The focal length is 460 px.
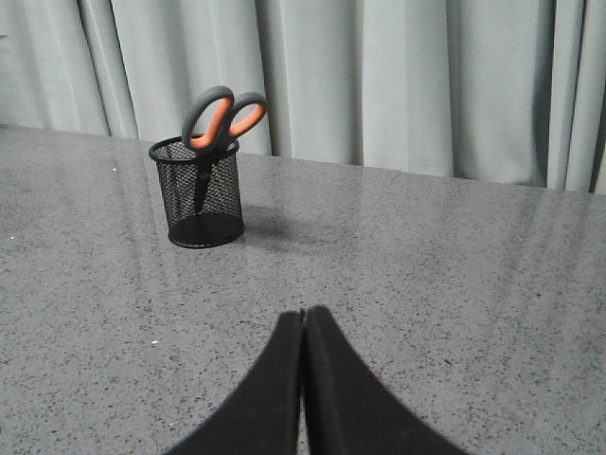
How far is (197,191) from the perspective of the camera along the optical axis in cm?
45.6

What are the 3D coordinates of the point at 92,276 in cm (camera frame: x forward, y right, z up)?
(43.8, -20.1, -5.5)

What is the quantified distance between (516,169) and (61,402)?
22.89 inches

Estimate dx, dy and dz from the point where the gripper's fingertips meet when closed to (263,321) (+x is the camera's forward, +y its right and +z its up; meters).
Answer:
(0.251, -0.035, -0.051)

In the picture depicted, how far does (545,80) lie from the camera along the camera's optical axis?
0.575 meters

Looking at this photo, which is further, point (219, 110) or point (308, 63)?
point (308, 63)

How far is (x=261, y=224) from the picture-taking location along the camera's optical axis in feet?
1.721

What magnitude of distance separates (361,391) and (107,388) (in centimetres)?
28.8

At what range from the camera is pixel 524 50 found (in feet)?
1.857

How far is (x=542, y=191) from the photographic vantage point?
0.576m

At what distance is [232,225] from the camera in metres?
0.492

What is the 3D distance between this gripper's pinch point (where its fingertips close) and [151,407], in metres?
0.222

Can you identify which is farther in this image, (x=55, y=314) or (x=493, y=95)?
(x=493, y=95)

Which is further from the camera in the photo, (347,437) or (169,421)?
(169,421)

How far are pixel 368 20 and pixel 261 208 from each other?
0.928 feet

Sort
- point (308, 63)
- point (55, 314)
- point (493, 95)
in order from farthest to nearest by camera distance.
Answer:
point (308, 63), point (493, 95), point (55, 314)

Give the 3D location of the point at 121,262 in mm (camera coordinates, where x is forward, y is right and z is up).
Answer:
(460, -182, -44)

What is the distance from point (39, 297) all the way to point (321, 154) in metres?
0.428

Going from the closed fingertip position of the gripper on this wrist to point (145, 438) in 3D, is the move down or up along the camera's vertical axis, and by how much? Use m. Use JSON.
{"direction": "down", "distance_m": 0.098}

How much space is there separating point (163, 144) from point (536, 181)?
18.89 inches

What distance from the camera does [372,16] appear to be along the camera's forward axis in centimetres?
60.1

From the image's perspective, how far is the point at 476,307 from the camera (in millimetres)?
375

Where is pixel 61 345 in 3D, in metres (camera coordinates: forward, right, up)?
(0.352, -0.185, -0.096)

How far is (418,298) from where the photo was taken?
0.389 metres

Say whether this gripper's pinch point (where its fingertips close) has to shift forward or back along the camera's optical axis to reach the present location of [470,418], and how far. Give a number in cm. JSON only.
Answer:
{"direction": "forward", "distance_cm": 16.2}

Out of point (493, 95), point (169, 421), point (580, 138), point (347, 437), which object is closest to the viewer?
point (347, 437)

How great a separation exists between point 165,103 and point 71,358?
21.47 inches
